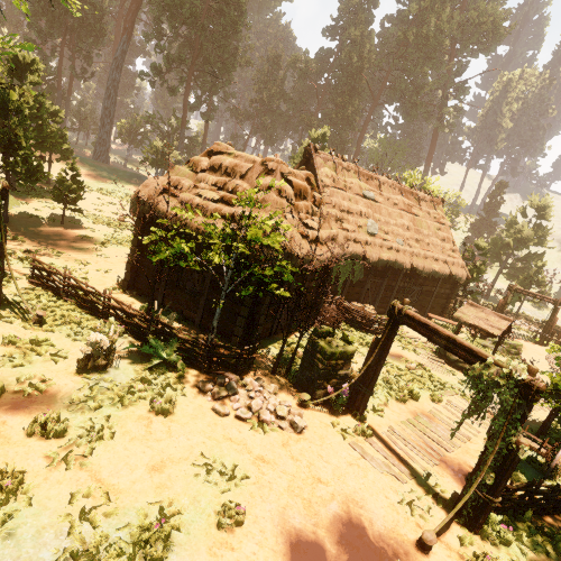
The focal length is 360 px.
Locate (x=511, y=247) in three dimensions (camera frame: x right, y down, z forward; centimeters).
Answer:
(2722, -388, 4214)

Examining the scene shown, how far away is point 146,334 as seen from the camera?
10758 millimetres

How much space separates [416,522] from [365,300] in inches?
559

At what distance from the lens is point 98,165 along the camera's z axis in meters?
40.3

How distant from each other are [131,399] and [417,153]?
74.8m

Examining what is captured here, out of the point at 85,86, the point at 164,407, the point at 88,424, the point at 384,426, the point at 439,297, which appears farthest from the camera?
the point at 85,86

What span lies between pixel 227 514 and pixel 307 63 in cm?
5918

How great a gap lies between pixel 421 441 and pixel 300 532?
536 centimetres

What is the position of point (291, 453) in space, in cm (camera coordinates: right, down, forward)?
(25, 399, 818)

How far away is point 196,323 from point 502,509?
10.4m

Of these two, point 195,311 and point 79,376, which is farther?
point 195,311

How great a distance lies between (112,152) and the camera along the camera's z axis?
228 feet

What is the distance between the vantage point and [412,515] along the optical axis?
7.46 m

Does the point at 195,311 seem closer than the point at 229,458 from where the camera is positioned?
No

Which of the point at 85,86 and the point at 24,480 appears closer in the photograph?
the point at 24,480

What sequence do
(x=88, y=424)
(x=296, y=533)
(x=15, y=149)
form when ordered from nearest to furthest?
(x=296, y=533), (x=88, y=424), (x=15, y=149)

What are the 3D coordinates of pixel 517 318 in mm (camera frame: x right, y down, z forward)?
(22204, 3531, 33288)

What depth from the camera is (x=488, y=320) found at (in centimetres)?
1621

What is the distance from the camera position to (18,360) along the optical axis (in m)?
8.70

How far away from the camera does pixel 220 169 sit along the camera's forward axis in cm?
1348

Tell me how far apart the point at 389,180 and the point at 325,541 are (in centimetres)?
2096

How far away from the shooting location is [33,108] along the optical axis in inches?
896

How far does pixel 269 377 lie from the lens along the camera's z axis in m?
11.1
